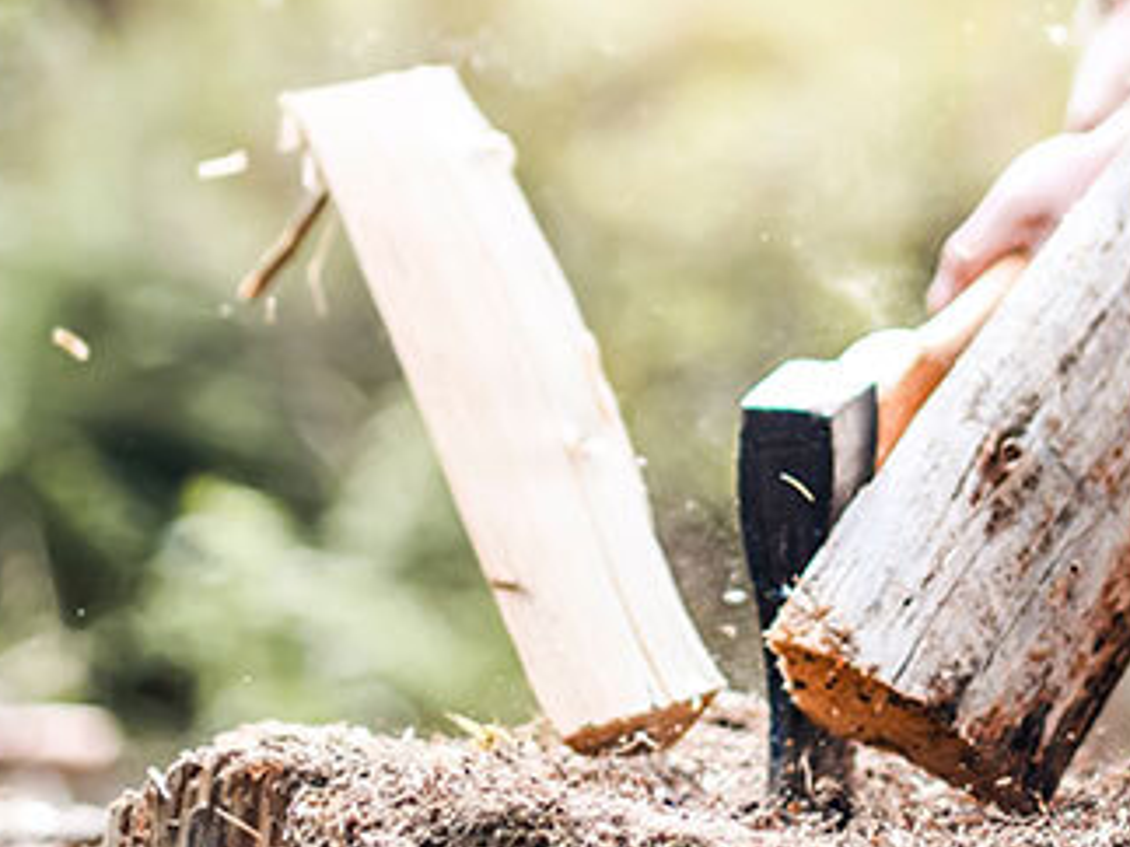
Measured from the camera, the log at pixel (1079, 453) is 4.4 feet away.
In this image, the depth of the axe is roughly 4.4 feet.
The estimated depth of the spot at pixel (449, 299) from the camera is 5.1 feet.
Looking through the camera, the spot at pixel (816, 428) is about 4.4 feet away.
The distance separating the axe at pixel (820, 481) and the log at pixel (1079, 453) is roughly 0.4 feet.
